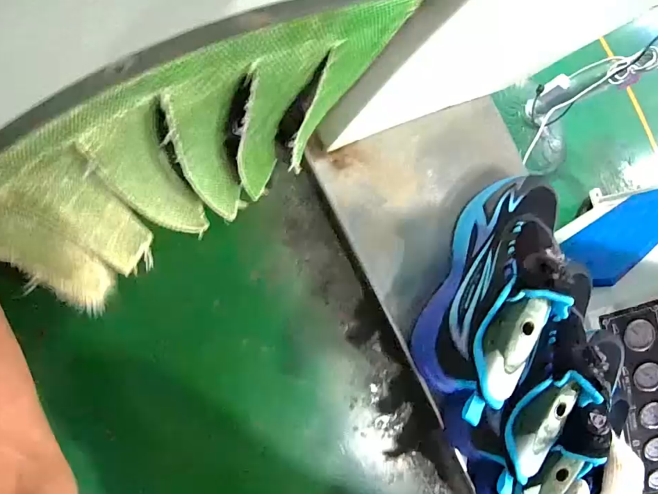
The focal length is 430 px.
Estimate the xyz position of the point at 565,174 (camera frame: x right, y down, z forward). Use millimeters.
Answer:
(846, -292, 1375)

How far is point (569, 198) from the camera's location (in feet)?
4.537

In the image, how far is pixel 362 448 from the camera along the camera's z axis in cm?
39.7

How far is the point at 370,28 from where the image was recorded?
0.628ft

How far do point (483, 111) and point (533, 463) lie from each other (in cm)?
37.7

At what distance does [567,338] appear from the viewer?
1.131 ft

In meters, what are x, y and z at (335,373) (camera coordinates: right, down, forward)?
(0.006, 0.121, 0.398)

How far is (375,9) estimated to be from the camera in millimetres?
173

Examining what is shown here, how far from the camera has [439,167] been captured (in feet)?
1.401

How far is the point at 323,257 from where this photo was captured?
40.3cm

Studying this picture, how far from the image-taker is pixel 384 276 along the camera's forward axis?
39.8 cm

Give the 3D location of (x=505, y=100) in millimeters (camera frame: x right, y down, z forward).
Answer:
(589, -521, 1323)

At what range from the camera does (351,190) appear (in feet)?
1.313

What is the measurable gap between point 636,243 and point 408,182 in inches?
23.40
